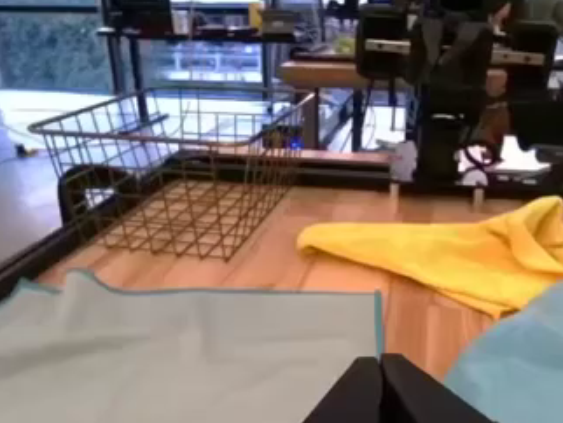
Q1. If a hook dragged the yellow towel @ (490, 261) horizontally until it reached the nearer side edge of the picture, would it move right or left?
A1. right

Q2. If arms enter from the left and right edges of the photo and the nearer arm always does the grasp, should the right arm take the yellow towel @ (490, 261)?
A2. yes

